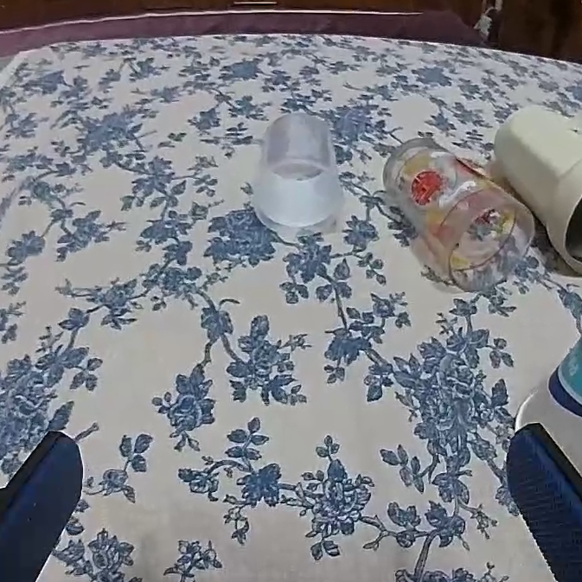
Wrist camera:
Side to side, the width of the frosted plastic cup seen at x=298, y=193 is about 54 mm.
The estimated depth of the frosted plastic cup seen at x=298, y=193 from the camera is 348 mm.
